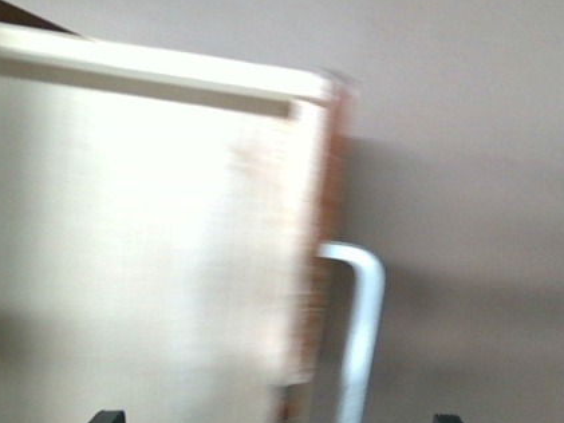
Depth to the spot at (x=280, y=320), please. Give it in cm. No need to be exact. 27 centimeters.
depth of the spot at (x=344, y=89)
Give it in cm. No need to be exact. 39 centimeters.
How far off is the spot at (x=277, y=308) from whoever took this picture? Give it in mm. 271 millimeters.
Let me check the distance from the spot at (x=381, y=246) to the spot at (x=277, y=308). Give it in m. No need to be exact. 0.16 meters.
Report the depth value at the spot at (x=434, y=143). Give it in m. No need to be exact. 0.39 meters.
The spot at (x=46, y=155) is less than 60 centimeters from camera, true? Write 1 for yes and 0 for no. 1
